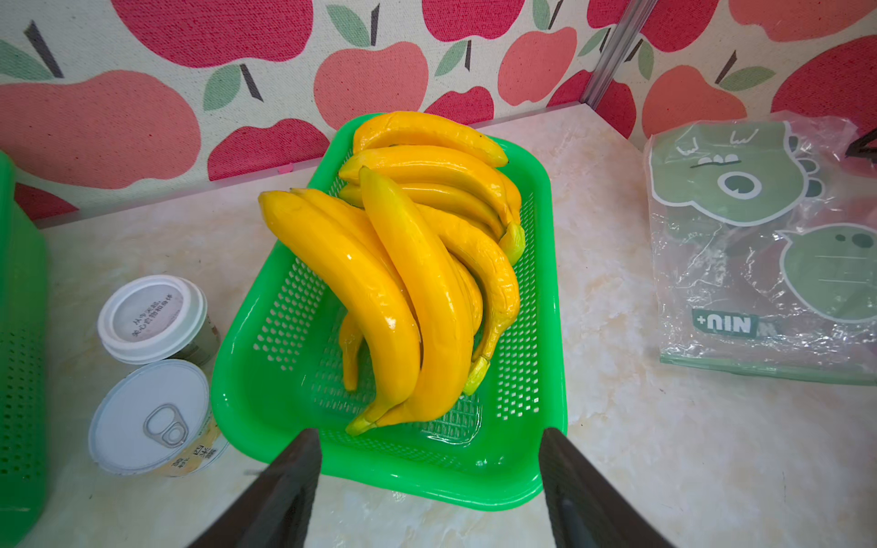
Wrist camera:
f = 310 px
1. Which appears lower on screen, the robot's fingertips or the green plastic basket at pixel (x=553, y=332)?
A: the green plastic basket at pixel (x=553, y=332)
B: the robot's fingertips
B
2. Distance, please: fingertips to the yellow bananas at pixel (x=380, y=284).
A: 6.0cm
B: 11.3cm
B
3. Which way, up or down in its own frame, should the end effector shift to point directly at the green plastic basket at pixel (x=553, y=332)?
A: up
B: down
B
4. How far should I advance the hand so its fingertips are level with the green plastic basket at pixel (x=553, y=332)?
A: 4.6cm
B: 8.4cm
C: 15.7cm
C
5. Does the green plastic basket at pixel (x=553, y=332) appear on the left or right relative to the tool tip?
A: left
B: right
B
